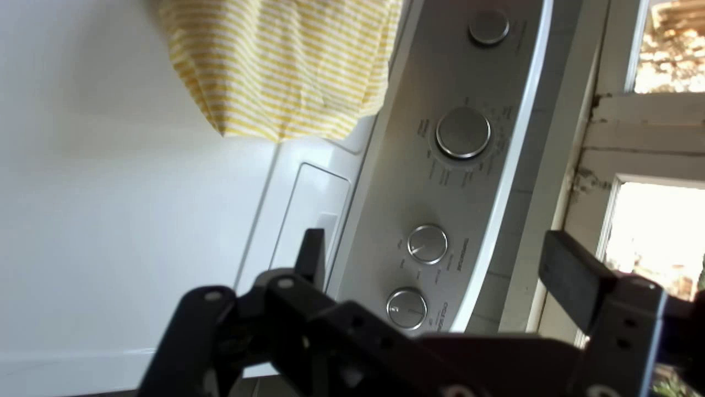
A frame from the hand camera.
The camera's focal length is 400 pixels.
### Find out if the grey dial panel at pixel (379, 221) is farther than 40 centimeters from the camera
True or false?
True

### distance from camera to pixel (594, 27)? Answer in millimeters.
Its depth is about 661 millimeters.

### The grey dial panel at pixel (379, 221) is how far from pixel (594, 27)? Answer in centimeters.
The distance is about 50.0 centimeters.

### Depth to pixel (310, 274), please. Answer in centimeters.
I'd estimate 12.6 centimeters.

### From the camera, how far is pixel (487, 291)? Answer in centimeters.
Roughly 65.8 centimeters from the viewpoint.

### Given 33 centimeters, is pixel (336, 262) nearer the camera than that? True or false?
False

